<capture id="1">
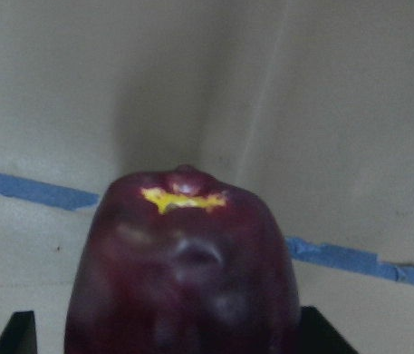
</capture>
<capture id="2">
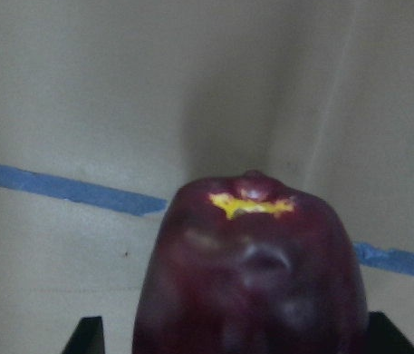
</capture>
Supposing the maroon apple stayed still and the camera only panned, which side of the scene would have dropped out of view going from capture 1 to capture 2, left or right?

Right

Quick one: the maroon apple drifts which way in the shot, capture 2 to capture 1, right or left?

Left

